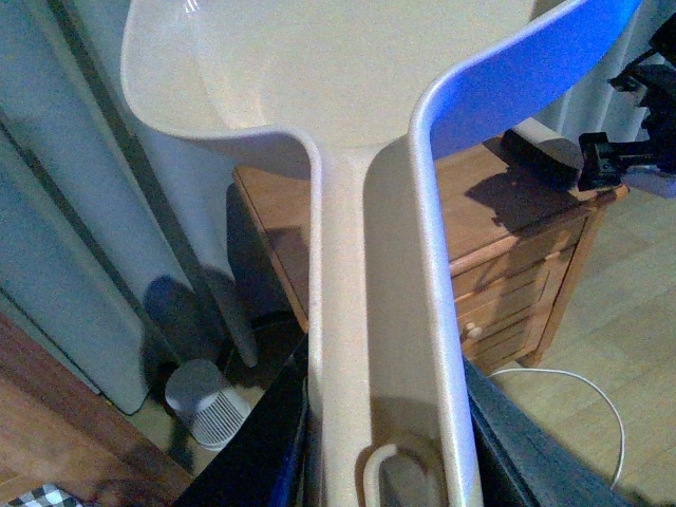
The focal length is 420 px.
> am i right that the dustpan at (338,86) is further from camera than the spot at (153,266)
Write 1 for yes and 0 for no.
0
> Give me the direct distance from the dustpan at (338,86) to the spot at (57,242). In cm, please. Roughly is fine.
Close to 70 centimeters.
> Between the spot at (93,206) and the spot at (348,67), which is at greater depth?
The spot at (93,206), by depth.
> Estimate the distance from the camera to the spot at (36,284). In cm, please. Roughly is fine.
Around 69 centimeters.
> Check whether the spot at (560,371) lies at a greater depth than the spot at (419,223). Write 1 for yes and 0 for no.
1
